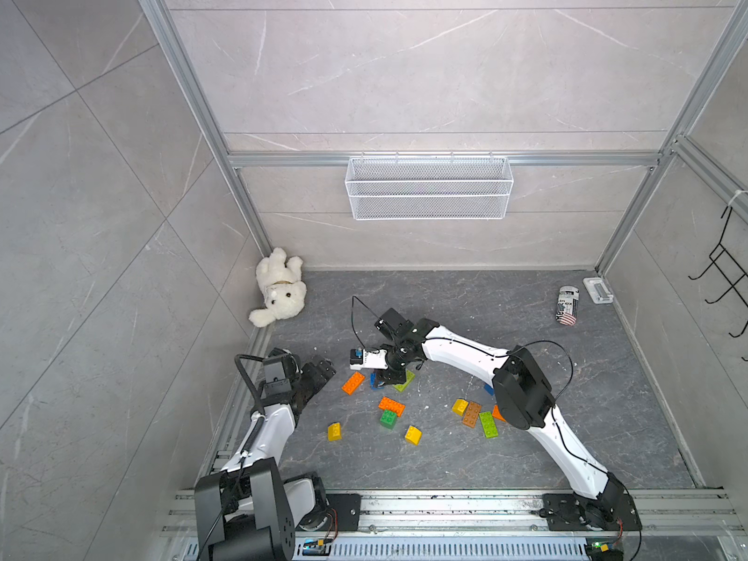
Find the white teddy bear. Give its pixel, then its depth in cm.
(279, 278), 109.3 cm
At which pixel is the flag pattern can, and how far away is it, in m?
(568, 295), 1.112 m
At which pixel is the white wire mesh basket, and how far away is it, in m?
(479, 192), 0.955 m
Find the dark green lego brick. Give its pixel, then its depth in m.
(388, 419), 0.850 m
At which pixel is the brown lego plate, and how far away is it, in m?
(474, 410), 0.894 m
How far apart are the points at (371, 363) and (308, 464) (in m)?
0.286
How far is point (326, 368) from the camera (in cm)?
82.2
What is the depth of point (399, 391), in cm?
93.0
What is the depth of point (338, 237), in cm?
116.7
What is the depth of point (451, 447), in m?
0.846
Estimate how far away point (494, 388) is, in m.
0.590
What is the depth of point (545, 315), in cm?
111.0
